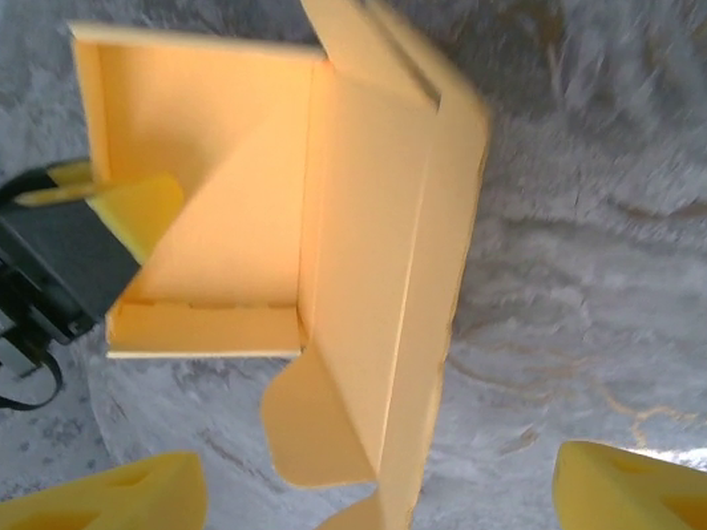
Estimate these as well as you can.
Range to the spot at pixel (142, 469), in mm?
Around 83 mm
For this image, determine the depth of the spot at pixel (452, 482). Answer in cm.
Around 26.1 cm
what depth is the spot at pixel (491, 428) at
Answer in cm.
Around 23.5 cm
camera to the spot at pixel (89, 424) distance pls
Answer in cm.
Around 72.8 cm
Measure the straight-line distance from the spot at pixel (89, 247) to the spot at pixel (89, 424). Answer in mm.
Around 612 mm
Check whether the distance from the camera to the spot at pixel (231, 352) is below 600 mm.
Yes
